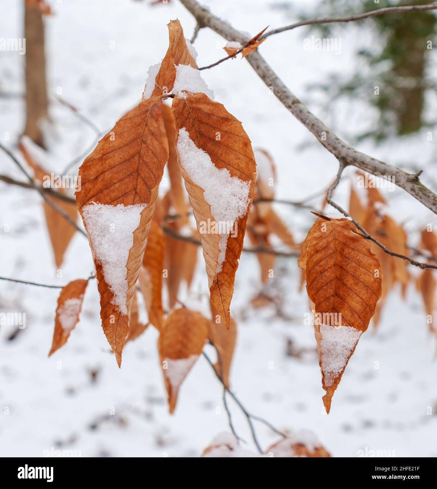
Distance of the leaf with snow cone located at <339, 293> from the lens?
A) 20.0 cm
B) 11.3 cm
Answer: A) 20.0 cm
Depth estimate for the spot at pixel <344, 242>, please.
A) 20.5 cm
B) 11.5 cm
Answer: A) 20.5 cm
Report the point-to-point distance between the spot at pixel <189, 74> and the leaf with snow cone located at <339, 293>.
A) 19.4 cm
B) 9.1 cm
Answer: B) 9.1 cm
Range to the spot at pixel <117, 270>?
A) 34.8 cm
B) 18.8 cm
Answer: B) 18.8 cm
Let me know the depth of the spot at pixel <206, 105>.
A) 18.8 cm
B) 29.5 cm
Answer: A) 18.8 cm
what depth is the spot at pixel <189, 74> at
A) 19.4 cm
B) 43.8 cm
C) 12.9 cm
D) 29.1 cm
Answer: A) 19.4 cm
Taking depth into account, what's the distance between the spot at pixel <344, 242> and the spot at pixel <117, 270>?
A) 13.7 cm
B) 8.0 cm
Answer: B) 8.0 cm
